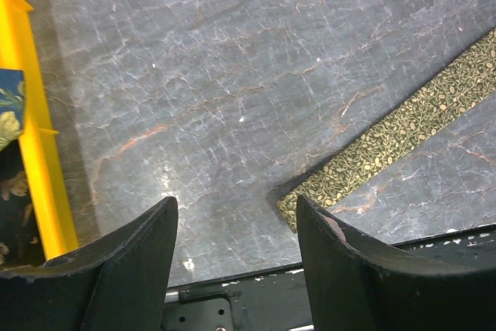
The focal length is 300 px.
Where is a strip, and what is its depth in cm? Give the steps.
Position in the image: (491, 63)
Endpoints: (400, 105), (425, 139)
Apparent span = √((425 - 400)² + (139 - 105)²) = 42 px
Actual span ≈ 4.8 cm
Distance = focal length × actual span / apparent span = 300 × 4.8 / 42 = 34.3 cm
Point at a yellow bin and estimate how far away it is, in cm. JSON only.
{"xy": [0, 34], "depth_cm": 23.8}
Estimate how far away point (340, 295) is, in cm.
8.4
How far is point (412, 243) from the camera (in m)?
0.328
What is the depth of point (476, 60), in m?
0.323
